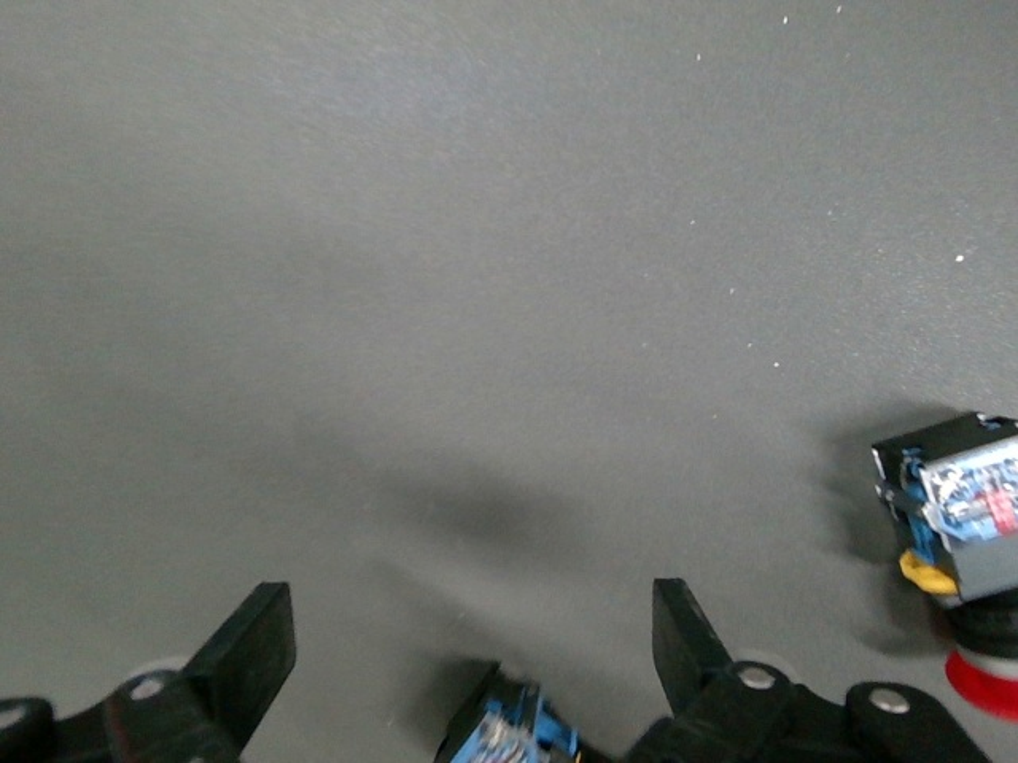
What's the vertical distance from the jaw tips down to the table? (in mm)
35

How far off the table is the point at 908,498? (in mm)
19

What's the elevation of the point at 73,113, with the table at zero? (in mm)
0

